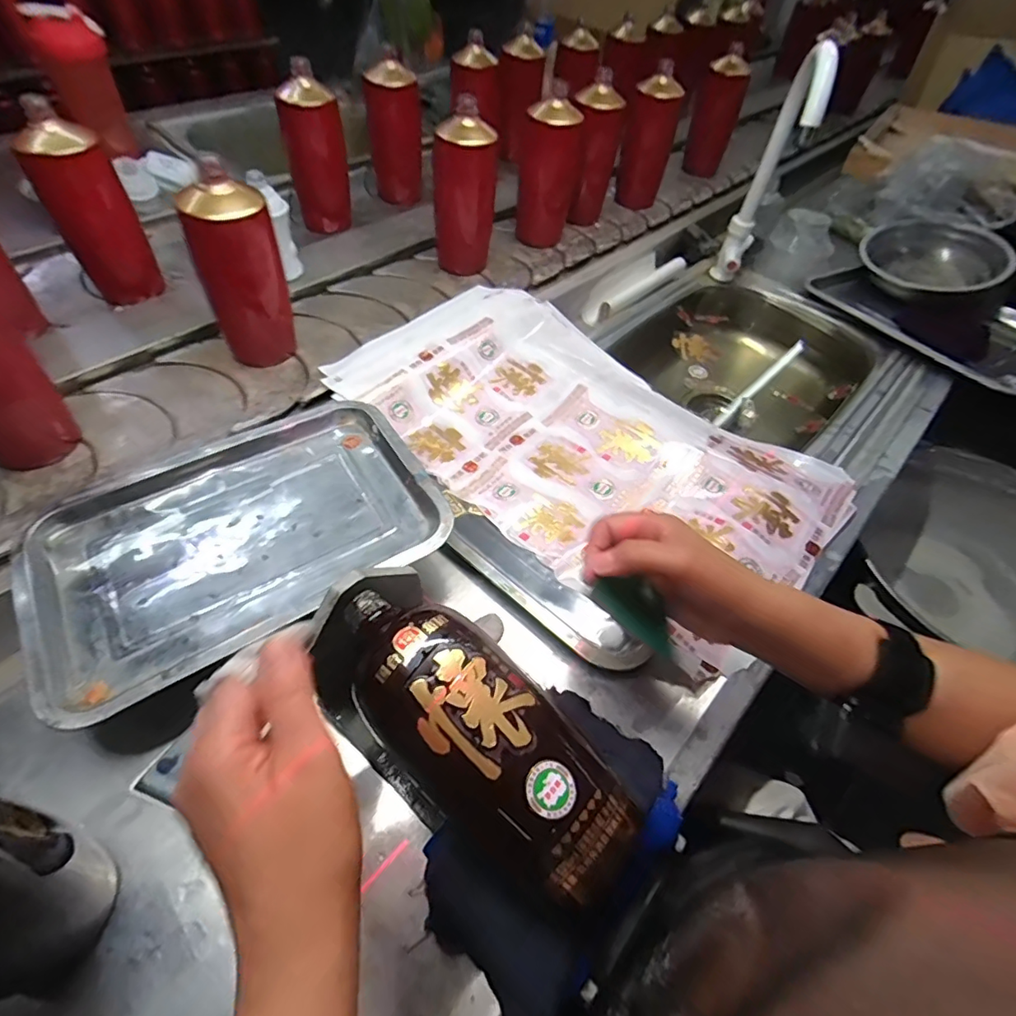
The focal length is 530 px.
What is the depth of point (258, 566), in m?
0.43
